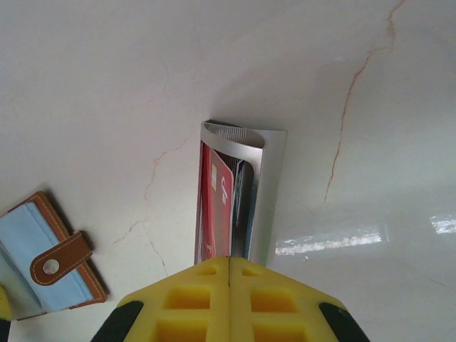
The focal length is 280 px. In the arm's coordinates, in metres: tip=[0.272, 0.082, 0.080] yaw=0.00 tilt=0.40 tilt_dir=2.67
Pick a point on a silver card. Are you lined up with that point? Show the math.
Silver card: at (245, 150)
Spot straight below the gripper: (272, 200)
Offset right in the image: about -0.007 m
Offset up in the image: about 0.033 m
Image right, in the arm's axes = (cos(yaw), sin(yaw)) = (cos(0.00), sin(0.00)) = (1.000, 0.000)
Image up, in the arm's axes = (-sin(yaw), cos(yaw)) = (0.000, 1.000)
Move = offset right * image right + offset up * image up = -0.007 * (1.000, 0.000) + 0.033 * (0.000, 1.000) = (-0.007, 0.033) m
Goal = tip + move = (0.272, 0.082) + (-0.007, 0.033) = (0.265, 0.115) m
Length of the move = sqrt((-0.007)^2 + 0.033^2) = 0.034 m
Lined up (within 0.02 m)? 0.034 >= 0.02, so no
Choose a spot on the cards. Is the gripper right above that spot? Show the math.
Cards: at (239, 193)
Spot straight below the gripper: (272, 200)
Offset right in the image: about -0.008 m
Offset up in the image: about 0.015 m
Image right, in the arm's axes = (cos(yaw), sin(yaw)) = (cos(0.00), sin(0.00)) = (1.000, 0.000)
Image up, in the arm's axes = (-sin(yaw), cos(yaw)) = (0.000, 1.000)
Move = offset right * image right + offset up * image up = -0.008 * (1.000, 0.000) + 0.015 * (0.000, 1.000) = (-0.008, 0.015) m
Goal = tip + move = (0.272, 0.082) + (-0.008, 0.015) = (0.264, 0.097) m
Length of the move = sqrt((-0.008)^2 + 0.015^2) = 0.017 m
Lined up (within 0.02 m)? 0.017 < 0.02, so yes
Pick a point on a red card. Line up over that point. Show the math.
Red card: at (214, 206)
Spot straight below the gripper: (272, 200)
Offset right in the image: about -0.023 m
Offset up in the image: about 0.004 m
Image right, in the arm's axes = (cos(yaw), sin(yaw)) = (cos(0.00), sin(0.00)) = (1.000, 0.000)
Image up, in the arm's axes = (-sin(yaw), cos(yaw)) = (0.000, 1.000)
Move = offset right * image right + offset up * image up = -0.023 * (1.000, 0.000) + 0.004 * (0.000, 1.000) = (-0.023, 0.004) m
Goal = tip + move = (0.272, 0.082) + (-0.023, 0.004) = (0.249, 0.086) m
Length of the move = sqrt((-0.023)^2 + 0.004^2) = 0.023 m
Lined up before moving (within 0.02 m)? 0.023 >= 0.02, so no
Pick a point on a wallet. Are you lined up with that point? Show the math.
Wallet: at (28, 239)
Spot straight below the gripper: (272, 200)
Offset right in the image: about -0.204 m
Offset up in the image: about -0.063 m
Image right, in the arm's axes = (cos(yaw), sin(yaw)) = (cos(0.00), sin(0.00)) = (1.000, 0.000)
Image up, in the arm's axes = (-sin(yaw), cos(yaw)) = (0.000, 1.000)
Move = offset right * image right + offset up * image up = -0.204 * (1.000, 0.000) + (-0.063) * (0.000, 1.000) = (-0.204, -0.063) m
Goal = tip + move = (0.272, 0.082) + (-0.204, -0.063) = (0.068, 0.019) m
Length of the move = sqrt((-0.204)^2 + (-0.063)^2) = 0.214 m
Lined up (within 0.02 m)? 0.214 >= 0.02, so no
